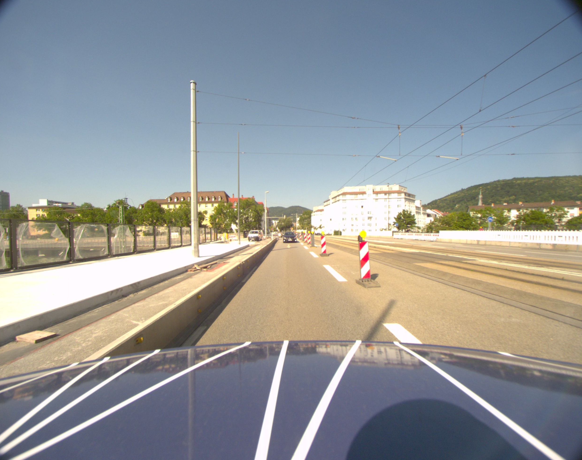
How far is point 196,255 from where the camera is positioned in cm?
1164

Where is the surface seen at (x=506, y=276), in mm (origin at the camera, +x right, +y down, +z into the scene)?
(6290, 1376, 6432)

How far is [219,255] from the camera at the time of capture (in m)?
13.8

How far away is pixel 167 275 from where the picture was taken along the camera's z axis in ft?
25.1

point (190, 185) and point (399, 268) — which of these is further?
point (190, 185)

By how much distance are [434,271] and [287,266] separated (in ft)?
18.3

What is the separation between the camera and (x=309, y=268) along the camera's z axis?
30.6 ft

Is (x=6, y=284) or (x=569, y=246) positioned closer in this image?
(x=6, y=284)

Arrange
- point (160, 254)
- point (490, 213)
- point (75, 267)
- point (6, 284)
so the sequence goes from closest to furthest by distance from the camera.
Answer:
point (6, 284) < point (75, 267) < point (160, 254) < point (490, 213)

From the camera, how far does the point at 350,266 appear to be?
9466 millimetres

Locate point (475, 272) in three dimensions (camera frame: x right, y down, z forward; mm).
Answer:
(5975, 1381, 7103)

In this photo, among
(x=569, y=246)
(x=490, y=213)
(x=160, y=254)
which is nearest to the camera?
(x=160, y=254)

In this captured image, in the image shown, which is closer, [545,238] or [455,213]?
[545,238]

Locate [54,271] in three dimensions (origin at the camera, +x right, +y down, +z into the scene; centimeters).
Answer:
(-904, 158, 791)

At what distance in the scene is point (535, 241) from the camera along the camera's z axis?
57.6ft

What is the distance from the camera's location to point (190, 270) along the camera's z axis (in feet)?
30.8

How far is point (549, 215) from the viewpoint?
7202 centimetres

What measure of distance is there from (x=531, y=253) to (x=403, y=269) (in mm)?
13450

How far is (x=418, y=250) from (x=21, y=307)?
1711 cm

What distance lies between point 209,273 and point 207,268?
1.10 meters

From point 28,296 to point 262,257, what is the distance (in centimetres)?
931

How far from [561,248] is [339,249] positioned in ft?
50.9

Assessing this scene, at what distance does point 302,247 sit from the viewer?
21.1 m
